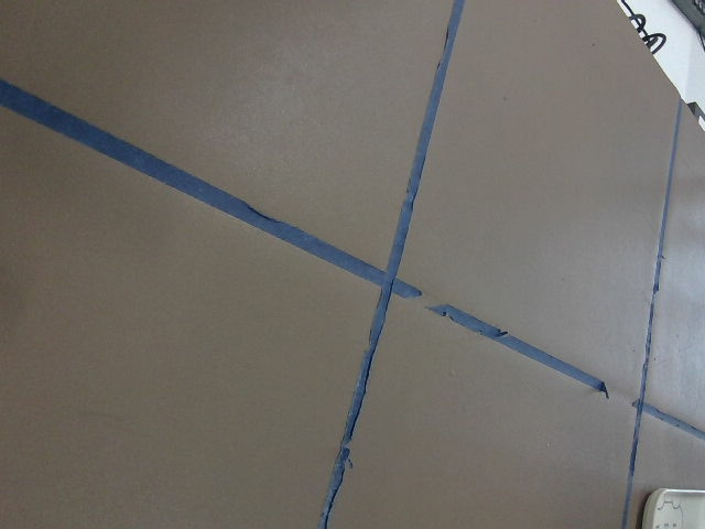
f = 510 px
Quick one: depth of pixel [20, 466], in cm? ~21.0 cm.
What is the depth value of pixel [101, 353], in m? ~0.231 m.
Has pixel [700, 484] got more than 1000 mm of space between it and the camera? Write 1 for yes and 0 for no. 0
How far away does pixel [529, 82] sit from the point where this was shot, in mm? ~448 mm.
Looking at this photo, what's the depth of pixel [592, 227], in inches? ~20.1 in.
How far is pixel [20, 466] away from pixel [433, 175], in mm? ~292 mm.
